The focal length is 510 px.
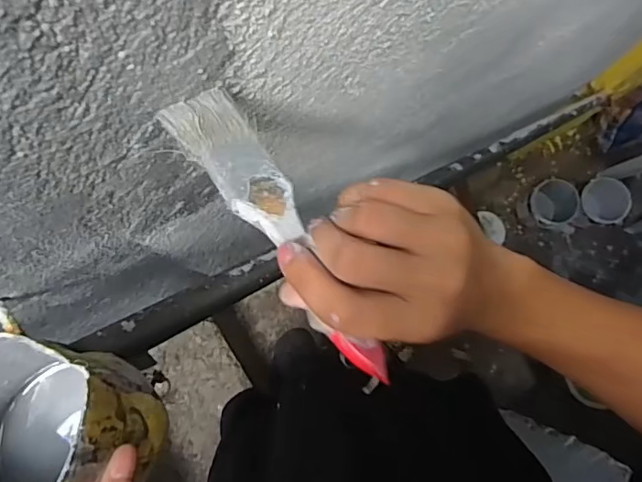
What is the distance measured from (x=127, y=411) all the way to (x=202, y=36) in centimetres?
19.0

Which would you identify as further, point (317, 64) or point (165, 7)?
point (317, 64)

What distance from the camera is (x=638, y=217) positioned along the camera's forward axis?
215.4cm

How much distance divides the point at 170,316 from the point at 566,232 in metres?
1.960

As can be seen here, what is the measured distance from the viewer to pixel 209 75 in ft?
0.863

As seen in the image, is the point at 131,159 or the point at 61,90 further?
the point at 131,159

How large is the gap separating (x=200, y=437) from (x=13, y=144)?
3.454 ft

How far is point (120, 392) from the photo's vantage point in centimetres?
25.6

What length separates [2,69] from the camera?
176mm

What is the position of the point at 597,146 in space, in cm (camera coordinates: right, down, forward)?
(106.5, -36.7, 206.7)

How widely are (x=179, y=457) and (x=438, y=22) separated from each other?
1.036m

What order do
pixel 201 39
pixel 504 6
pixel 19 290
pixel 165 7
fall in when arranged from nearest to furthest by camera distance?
1. pixel 165 7
2. pixel 201 39
3. pixel 19 290
4. pixel 504 6

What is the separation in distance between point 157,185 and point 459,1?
25.7 cm

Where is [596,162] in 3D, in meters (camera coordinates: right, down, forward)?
(1.092, -0.312, 2.125)

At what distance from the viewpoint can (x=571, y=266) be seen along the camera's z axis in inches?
82.46

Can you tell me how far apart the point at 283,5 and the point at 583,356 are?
26.2cm

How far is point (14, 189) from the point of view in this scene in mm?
248

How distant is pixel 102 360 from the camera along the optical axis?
0.263 m

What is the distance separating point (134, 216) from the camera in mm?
390

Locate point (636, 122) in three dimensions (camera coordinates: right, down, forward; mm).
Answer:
(1137, -430, 1946)

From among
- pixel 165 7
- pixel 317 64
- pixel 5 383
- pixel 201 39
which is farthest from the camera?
pixel 317 64

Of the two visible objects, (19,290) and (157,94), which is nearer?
(157,94)

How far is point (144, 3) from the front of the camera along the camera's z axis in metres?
0.191
